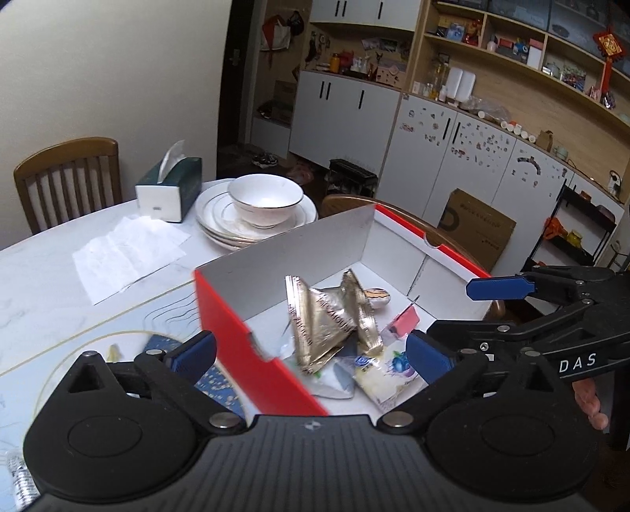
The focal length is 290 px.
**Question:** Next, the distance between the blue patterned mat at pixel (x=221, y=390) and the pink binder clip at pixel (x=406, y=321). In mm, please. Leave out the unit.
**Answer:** 232

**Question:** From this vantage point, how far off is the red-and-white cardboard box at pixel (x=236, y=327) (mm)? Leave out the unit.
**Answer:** 219

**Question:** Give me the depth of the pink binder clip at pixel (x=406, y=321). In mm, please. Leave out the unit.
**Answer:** 352

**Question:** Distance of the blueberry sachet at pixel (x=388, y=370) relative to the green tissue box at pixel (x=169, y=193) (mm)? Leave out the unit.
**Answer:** 425

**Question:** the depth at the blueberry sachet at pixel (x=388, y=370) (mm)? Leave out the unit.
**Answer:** 268

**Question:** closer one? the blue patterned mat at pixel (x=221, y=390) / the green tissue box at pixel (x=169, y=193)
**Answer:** blue patterned mat

